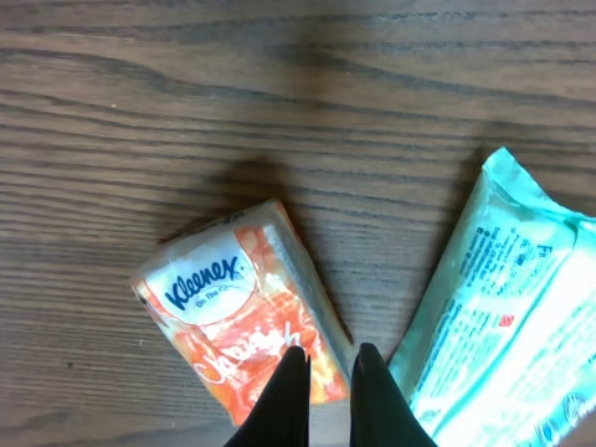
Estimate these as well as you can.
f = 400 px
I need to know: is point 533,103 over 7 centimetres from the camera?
yes
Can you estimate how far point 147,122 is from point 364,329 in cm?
11.3 centimetres
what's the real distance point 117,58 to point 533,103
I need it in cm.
13.3 centimetres
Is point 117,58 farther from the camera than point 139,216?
no
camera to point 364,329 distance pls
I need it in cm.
16.4 centimetres
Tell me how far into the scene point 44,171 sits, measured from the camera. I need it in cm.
14.8 centimetres
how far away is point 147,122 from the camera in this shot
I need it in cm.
13.8 centimetres
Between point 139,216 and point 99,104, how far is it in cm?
4.0 centimetres
